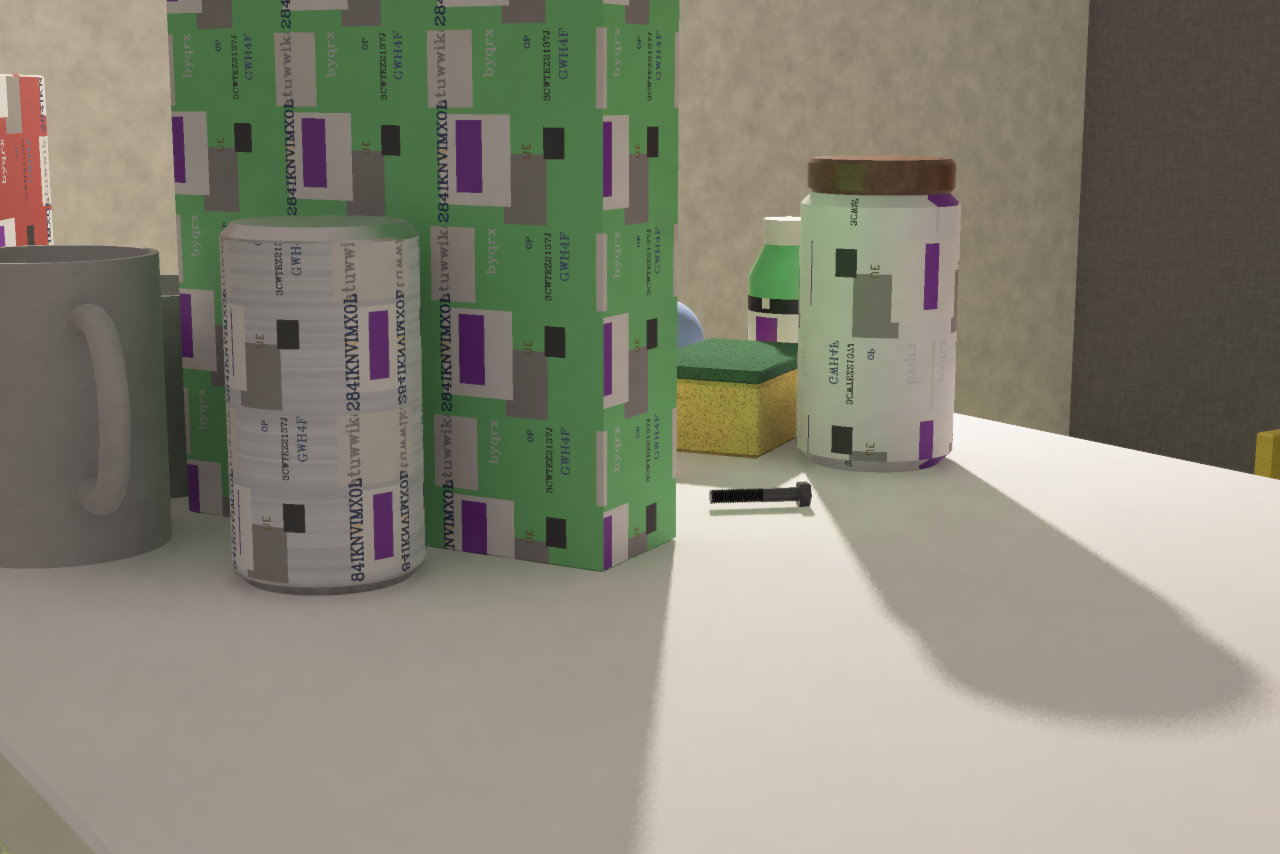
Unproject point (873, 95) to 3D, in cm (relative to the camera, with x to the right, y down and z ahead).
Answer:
(60.9, -86.5, 467.5)

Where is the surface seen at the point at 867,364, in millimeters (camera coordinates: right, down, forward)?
(99, -27, 778)

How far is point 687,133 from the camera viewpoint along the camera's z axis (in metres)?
4.383

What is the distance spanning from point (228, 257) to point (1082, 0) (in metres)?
4.783

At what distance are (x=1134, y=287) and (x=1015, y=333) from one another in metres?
0.348

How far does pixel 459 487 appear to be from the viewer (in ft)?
2.126

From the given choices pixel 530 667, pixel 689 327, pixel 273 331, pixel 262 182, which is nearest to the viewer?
pixel 530 667

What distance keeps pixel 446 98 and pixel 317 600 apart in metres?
0.179

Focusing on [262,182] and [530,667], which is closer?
[530,667]

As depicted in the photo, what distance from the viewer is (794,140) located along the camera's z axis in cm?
456.0

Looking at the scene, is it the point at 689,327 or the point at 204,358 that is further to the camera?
the point at 689,327

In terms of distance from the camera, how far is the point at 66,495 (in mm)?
626

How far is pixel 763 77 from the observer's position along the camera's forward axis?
4.478 m

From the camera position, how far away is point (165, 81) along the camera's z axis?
3678 mm

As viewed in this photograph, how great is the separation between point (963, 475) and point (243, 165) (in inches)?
13.16

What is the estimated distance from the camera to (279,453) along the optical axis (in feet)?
1.916

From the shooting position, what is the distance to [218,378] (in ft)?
2.279
